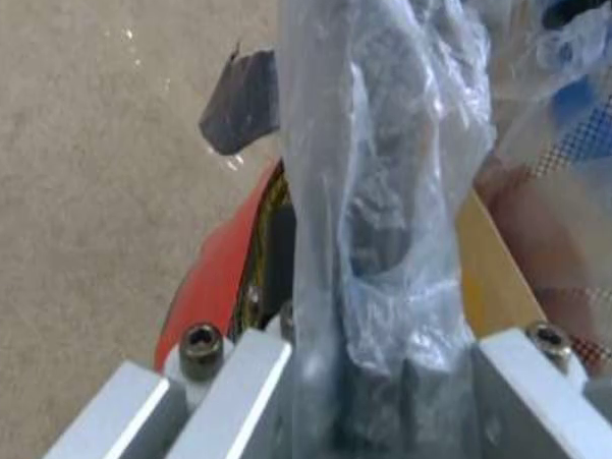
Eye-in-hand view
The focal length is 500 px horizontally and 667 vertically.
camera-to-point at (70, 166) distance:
0.514 m
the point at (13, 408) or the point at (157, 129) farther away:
The point at (157, 129)
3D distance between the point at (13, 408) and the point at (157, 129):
0.269 m
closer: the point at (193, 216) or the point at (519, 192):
The point at (519, 192)
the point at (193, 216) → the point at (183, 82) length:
0.147 m
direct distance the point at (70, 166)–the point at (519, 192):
0.448 m
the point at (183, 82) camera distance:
0.622 m
